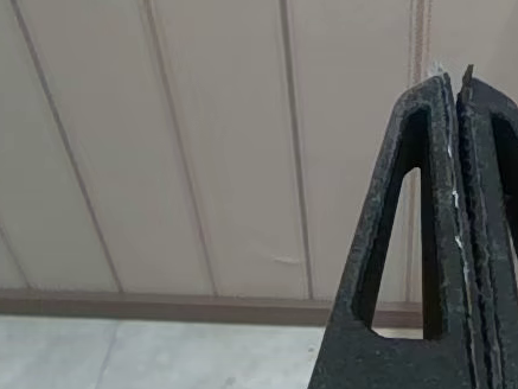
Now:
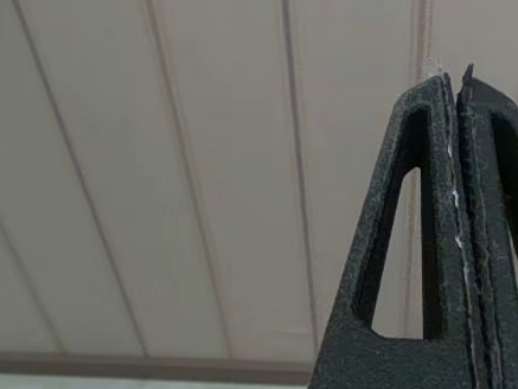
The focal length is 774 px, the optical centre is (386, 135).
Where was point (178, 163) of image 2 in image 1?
[147, 43]
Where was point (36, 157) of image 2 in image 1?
out of view
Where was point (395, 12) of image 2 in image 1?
out of view
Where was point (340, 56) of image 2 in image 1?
out of view
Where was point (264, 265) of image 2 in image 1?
[250, 174]
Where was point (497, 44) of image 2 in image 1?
out of view
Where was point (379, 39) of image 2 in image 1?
out of view
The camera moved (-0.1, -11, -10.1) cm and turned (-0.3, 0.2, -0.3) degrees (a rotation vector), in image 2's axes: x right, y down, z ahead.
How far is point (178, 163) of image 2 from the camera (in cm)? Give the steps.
In image 1: (147, 43)
Lens distortion: small
Without the rotation = (147, 43) rotated by (0.3, -0.2, 0.3) degrees = (144, 38)
Parallax in y = 38 - 163 = -125 px
Pixels from centre = 38 - 135 = -97 px
Depth = (focal length * move down - pixels from centre * move ahead) / parallax = (774 * (-11) - (-97) * (-10.1)) / (-125) = (-8514 - 979.7) / (-125) = -9493.7 / (-125) = 75.9 cm
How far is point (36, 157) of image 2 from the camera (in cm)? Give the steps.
In image 1: out of view, so can't triangulate
Estimated depth ≈ 75.8 cm
